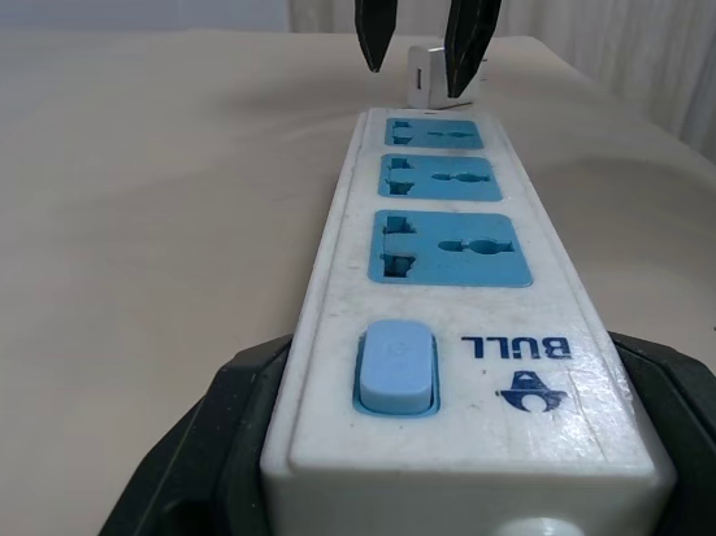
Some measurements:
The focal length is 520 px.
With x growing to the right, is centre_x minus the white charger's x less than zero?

Yes.

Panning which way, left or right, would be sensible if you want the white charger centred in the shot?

Right.

